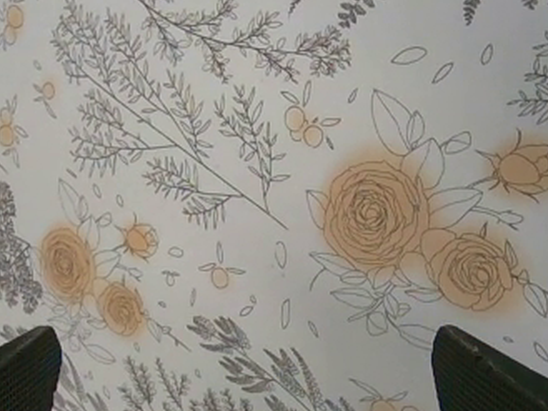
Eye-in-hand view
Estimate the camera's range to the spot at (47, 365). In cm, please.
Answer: Relative to the camera, the spot at (47, 365) sits at a depth of 13.6cm.
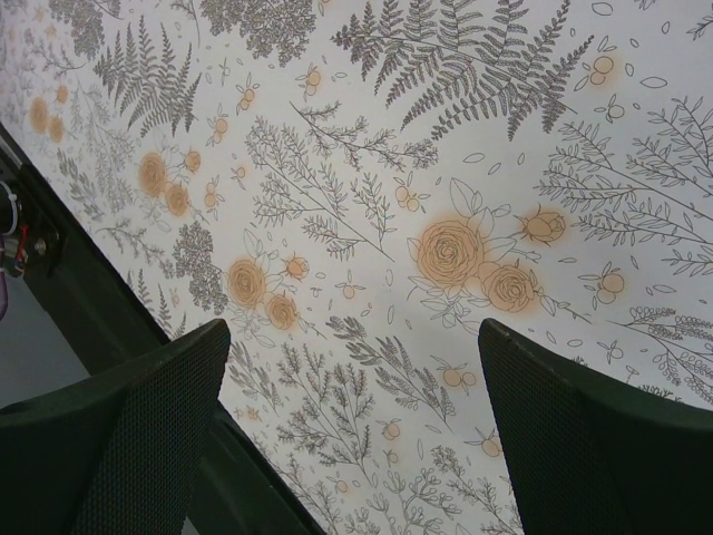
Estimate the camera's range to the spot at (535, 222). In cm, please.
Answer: Relative to the camera, the spot at (535, 222) sits at a depth of 24.0cm.
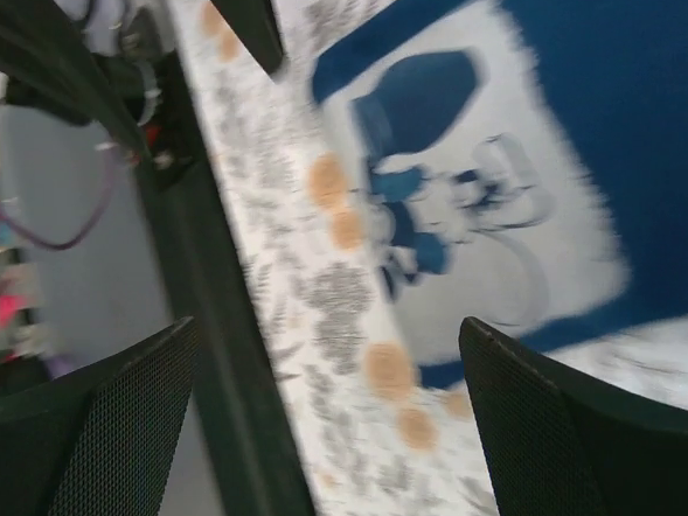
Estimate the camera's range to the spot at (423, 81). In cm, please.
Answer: Relative to the camera, the spot at (423, 81) sits at a depth of 26.3cm.
